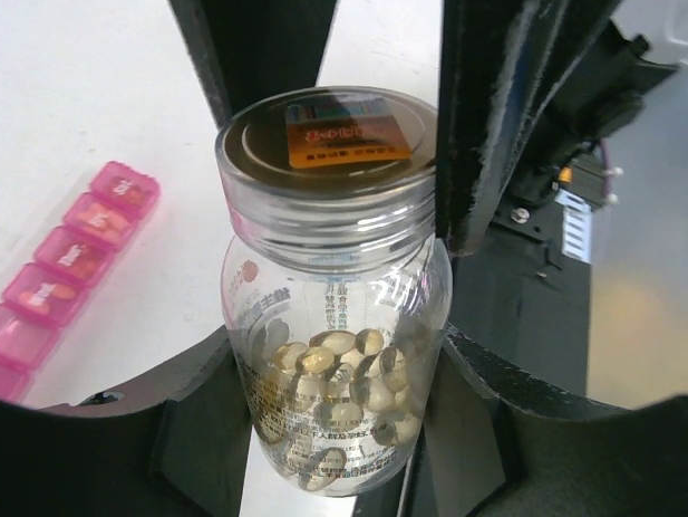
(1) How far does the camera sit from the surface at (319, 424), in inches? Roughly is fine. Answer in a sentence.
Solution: Along the camera's viewing axis, the surface at (319, 424) is 4 inches out.
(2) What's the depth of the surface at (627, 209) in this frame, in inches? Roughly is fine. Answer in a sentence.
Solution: From where the picture was taken, the surface at (627, 209) is about 17 inches away.
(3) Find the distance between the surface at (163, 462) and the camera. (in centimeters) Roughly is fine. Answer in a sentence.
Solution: The surface at (163, 462) is at a depth of 7 centimeters.
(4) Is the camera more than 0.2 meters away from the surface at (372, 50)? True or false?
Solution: True.
